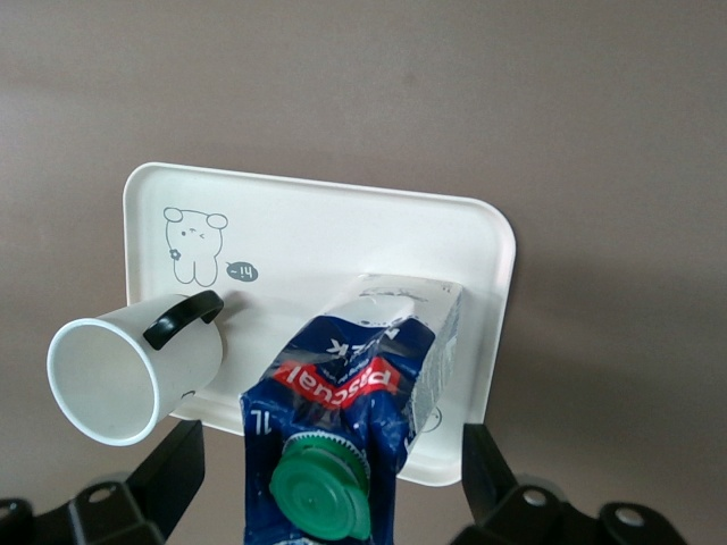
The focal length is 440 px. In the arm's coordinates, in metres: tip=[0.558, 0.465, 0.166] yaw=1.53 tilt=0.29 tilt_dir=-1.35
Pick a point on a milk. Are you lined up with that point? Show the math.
Milk: at (364, 397)
Where the gripper would land: (337, 434)
Offset right in the picture ≈ 0.013 m
Offset up in the picture ≈ 0.020 m
Picture right, in the arm's axes = (cos(yaw), sin(yaw)) = (cos(1.53), sin(1.53)) = (0.041, 0.999)
Picture up, in the arm's axes = (-sin(yaw), cos(yaw)) = (-0.999, 0.041)
Move = offset right × picture right + offset up × picture up = 0.013 × (0.041, 0.999) + 0.020 × (-0.999, 0.041) = (-0.019, 0.014) m
New position = tip + move = (0.558, 0.465) + (-0.019, 0.014) = (0.539, 0.479) m
Distance to move = √((-0.019)² + 0.014²) = 0.024 m
Lined up (within 0.02 m)? 0.024 ≥ 0.02, so no
